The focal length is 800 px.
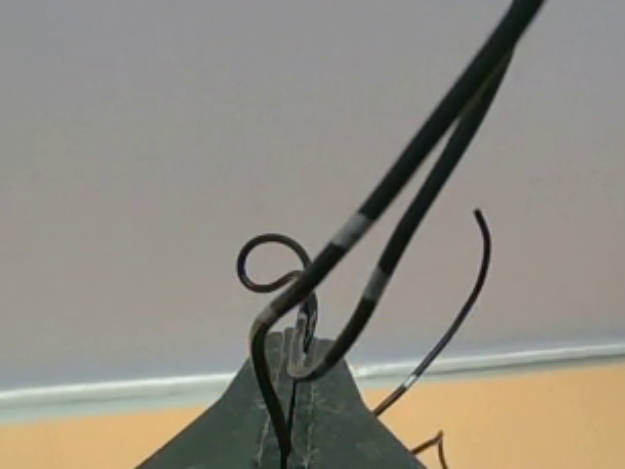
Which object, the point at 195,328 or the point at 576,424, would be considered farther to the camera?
the point at 576,424

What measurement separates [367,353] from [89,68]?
14.72 inches

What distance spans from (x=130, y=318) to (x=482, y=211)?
1.027 feet

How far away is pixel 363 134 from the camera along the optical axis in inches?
24.32

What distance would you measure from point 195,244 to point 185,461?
21.67 inches

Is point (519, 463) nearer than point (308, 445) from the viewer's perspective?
No

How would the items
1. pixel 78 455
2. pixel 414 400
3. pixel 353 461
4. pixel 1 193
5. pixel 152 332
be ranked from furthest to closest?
pixel 414 400 > pixel 152 332 > pixel 78 455 > pixel 1 193 > pixel 353 461

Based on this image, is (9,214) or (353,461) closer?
(353,461)

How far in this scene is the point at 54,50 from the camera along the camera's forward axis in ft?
1.688

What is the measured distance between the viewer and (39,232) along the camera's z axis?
1.918 ft

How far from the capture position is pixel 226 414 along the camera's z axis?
4.04 inches

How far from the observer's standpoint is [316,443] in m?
0.092

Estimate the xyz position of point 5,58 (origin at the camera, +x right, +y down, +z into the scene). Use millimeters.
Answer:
(-192, -110, 508)

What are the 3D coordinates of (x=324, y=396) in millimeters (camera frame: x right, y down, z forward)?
(2, 22, 110)

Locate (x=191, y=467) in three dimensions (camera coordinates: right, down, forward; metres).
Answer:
(-0.013, 0.025, 0.085)

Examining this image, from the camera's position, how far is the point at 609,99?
66.8cm

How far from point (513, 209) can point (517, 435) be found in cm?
20.3

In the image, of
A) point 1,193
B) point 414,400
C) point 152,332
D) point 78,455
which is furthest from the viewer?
point 414,400

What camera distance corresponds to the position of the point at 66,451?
611 mm

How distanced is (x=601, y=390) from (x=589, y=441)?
0.266ft

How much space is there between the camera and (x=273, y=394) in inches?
4.35

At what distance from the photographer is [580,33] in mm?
623

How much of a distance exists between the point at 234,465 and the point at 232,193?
53.3 cm
